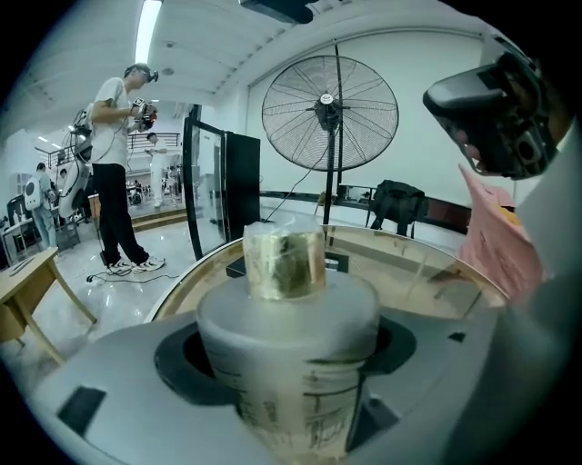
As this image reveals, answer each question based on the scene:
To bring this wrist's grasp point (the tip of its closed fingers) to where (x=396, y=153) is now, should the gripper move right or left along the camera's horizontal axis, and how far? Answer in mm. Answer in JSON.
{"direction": "right", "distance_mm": 1035}

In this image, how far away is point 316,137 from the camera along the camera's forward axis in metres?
0.719

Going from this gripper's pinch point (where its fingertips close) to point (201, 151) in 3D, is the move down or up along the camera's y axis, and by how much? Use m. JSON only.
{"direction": "up", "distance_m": 0.654}

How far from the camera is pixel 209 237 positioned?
1.080 metres

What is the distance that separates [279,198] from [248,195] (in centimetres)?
85.0

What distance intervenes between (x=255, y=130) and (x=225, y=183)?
5.505 feet

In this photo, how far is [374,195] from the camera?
3.902ft

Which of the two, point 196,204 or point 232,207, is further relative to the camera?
point 232,207

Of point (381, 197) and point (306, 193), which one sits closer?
point (381, 197)

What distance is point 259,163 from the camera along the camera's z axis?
4.376 ft

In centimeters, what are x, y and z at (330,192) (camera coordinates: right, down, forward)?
(26.4, -26.4, 86.7)

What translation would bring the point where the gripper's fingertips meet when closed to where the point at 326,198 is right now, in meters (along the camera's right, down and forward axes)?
(0.236, -0.279, 0.777)

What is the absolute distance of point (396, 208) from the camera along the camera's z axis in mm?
937

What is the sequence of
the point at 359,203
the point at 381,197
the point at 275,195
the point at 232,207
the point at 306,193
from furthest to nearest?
the point at 275,195
the point at 306,193
the point at 359,203
the point at 232,207
the point at 381,197

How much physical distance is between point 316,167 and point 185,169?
84.7 cm

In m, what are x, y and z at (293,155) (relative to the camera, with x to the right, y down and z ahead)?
(0.017, -0.468, 0.775)

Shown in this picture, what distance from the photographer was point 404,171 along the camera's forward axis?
1042 mm

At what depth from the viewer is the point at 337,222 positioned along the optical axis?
157.9 cm

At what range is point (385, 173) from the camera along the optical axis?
1.172m

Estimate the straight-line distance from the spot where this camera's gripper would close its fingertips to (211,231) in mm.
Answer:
1213

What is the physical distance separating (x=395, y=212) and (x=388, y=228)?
16.2cm

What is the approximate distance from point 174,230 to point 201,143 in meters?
1.672

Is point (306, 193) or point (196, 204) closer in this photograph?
point (196, 204)

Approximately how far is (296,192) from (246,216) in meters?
0.871

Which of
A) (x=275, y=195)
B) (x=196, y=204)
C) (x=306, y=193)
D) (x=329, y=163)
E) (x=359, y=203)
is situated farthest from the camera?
(x=275, y=195)

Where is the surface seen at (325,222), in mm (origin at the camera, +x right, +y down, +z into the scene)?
(246, -64, 957)

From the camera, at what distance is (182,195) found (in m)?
2.723
